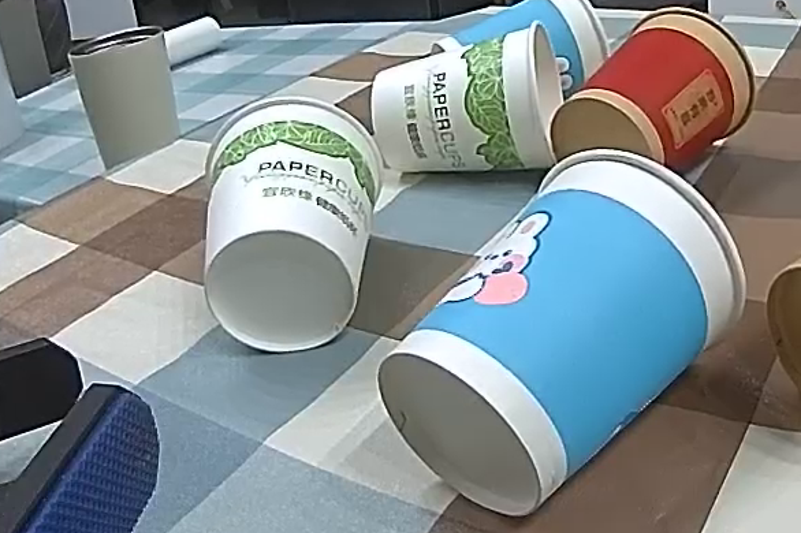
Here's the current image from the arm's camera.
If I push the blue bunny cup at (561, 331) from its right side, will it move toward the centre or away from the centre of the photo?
Toward the centre.
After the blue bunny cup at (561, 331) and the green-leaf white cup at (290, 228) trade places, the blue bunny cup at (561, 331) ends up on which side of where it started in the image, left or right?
Left.
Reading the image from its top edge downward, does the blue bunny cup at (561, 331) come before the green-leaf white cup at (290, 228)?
No.
